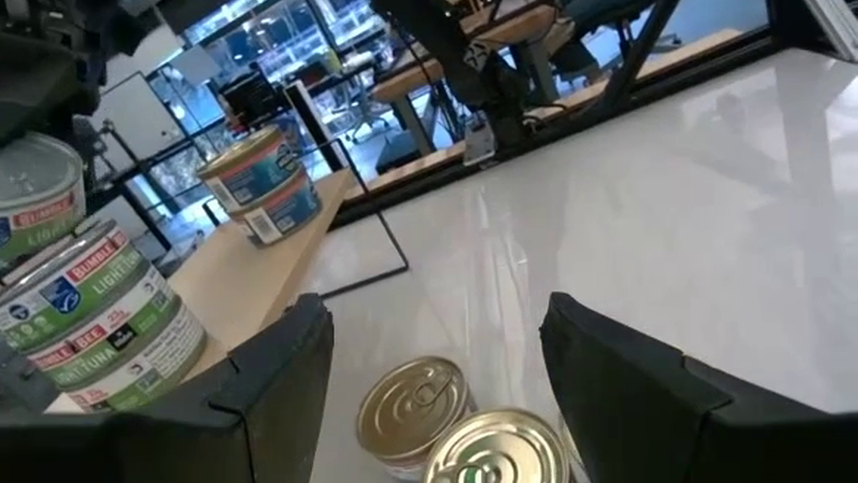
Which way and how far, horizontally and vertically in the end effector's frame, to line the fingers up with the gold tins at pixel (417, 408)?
right 7 millimeters, then down 170 millimeters
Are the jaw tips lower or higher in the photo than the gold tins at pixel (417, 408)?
higher
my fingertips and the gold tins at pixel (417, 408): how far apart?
245 millimeters
